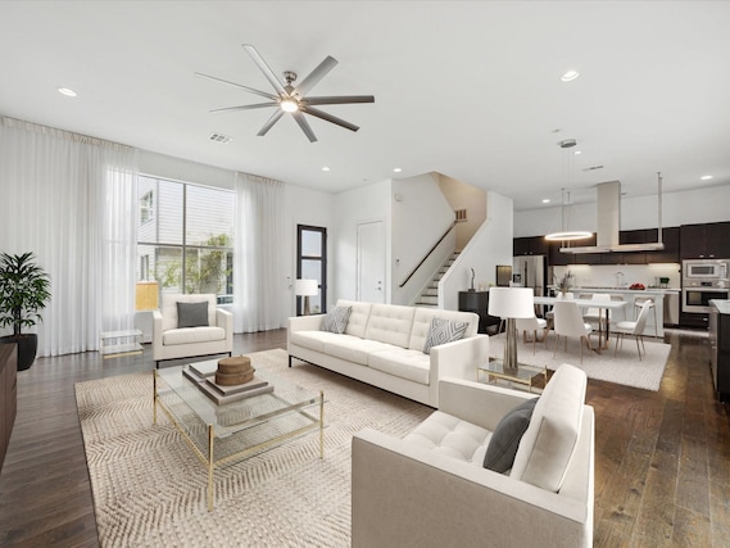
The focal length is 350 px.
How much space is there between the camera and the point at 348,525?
169 centimetres

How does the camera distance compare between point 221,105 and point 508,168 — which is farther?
point 508,168

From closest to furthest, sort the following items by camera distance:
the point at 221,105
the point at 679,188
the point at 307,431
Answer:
the point at 307,431 → the point at 221,105 → the point at 679,188

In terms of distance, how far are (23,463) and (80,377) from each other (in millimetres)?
1920

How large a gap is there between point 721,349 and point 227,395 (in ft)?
14.8

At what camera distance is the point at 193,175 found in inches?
243

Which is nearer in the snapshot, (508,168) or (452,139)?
(452,139)

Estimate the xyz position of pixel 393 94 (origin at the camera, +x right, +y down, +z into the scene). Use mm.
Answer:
(292, -1916, 3717)

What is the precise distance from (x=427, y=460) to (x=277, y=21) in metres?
3.06

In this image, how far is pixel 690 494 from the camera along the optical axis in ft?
6.71

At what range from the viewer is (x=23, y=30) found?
268 cm

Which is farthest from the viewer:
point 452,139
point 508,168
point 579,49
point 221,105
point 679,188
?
point 679,188

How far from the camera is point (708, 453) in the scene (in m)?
2.50

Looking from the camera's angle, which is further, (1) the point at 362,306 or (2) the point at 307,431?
(1) the point at 362,306

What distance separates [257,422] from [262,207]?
5.66 meters

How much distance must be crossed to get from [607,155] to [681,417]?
4.11m

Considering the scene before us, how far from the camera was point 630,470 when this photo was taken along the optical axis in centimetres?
228

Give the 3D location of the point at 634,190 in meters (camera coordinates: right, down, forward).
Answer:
(5.98, -1.86, 7.98)

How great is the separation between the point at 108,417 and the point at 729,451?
4680 millimetres

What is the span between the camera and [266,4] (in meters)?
2.46

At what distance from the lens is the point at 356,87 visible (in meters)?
3.58

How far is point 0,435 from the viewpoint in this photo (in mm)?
1930

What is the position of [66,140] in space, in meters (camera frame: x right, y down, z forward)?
(-4.24, -1.89, 4.74)
